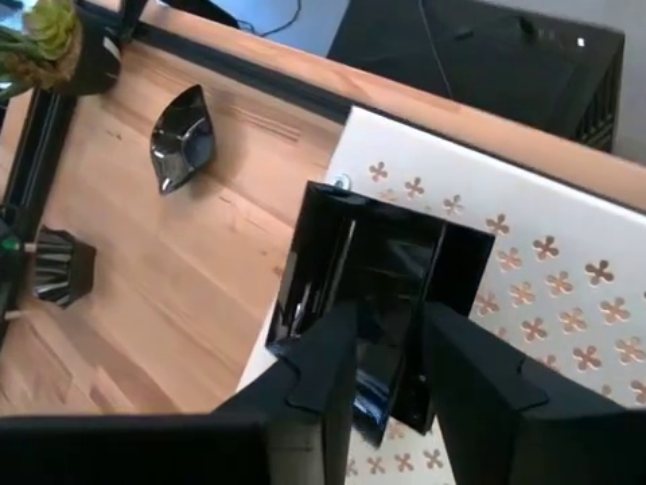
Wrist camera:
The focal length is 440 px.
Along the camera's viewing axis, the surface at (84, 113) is 58 cm out.
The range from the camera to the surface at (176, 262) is 46 cm.
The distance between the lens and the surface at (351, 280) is 14 cm.
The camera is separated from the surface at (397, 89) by 32 cm.
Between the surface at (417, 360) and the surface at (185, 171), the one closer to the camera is the surface at (417, 360).
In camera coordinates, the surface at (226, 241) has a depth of 42 cm.
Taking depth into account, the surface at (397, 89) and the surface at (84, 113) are 45 cm apart.
